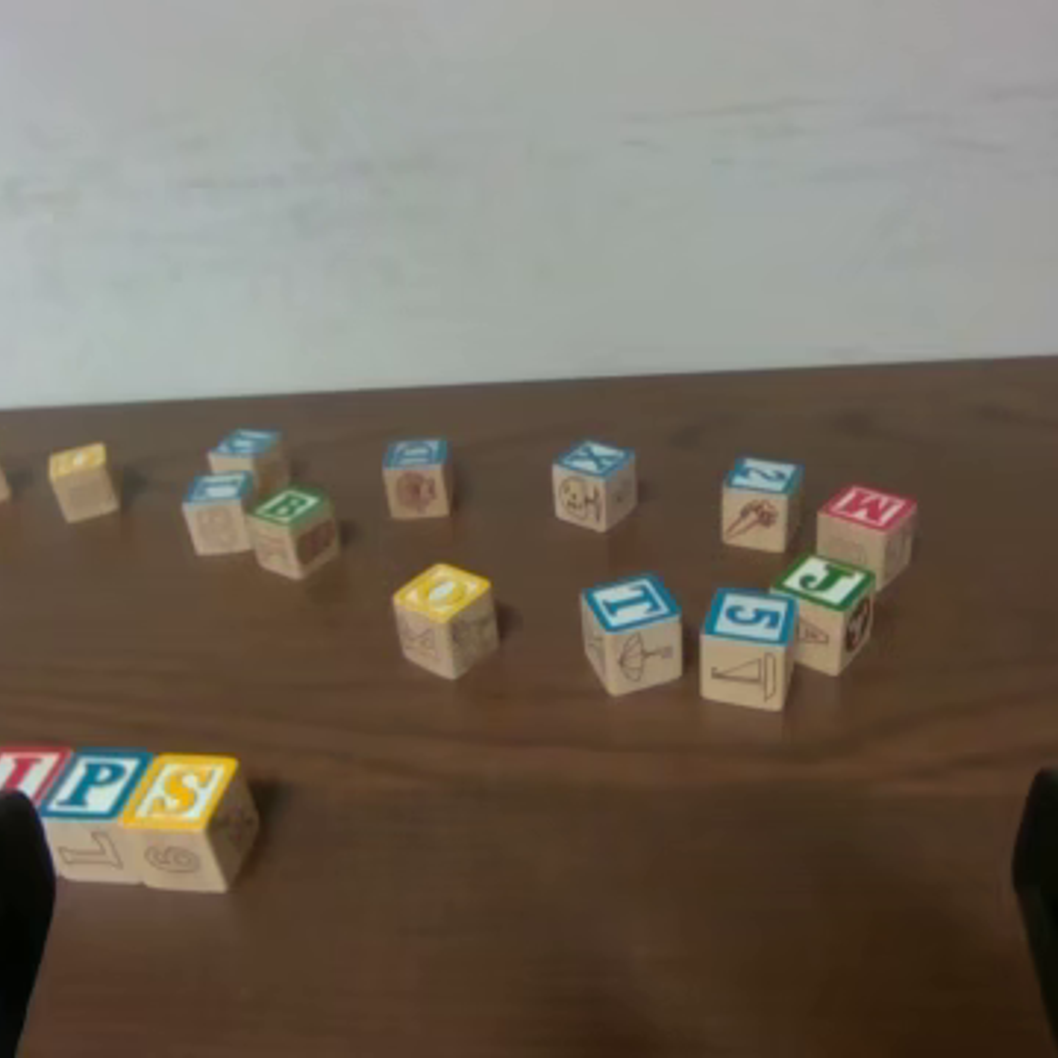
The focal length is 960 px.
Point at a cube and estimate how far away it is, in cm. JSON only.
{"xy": [192, 824], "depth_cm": 28.7}
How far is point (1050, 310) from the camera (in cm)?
57.3
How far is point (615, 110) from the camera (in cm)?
54.3
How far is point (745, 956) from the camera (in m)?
0.265
